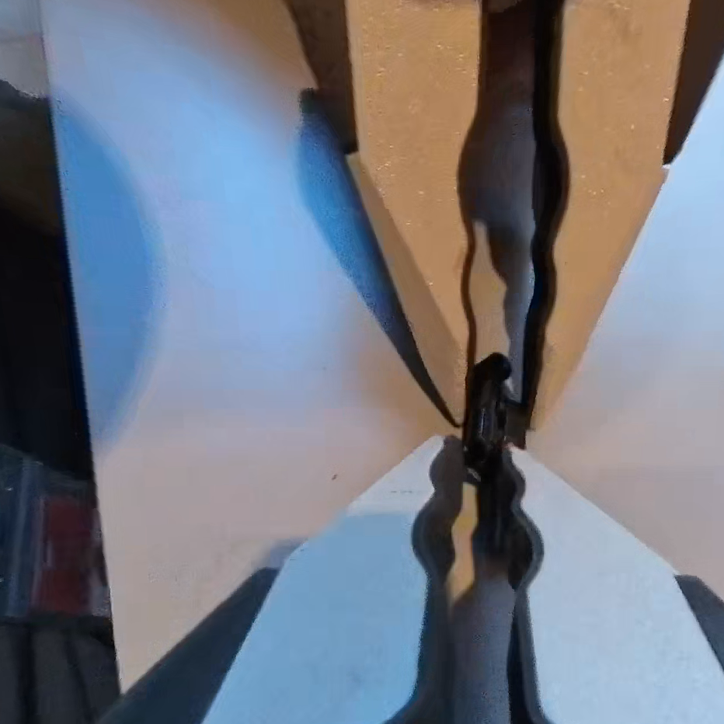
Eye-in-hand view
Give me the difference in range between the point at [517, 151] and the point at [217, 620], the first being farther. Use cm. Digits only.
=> 12.5
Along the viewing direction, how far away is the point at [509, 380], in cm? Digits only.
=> 16.8
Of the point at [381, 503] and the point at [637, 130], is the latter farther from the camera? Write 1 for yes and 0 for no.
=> 1
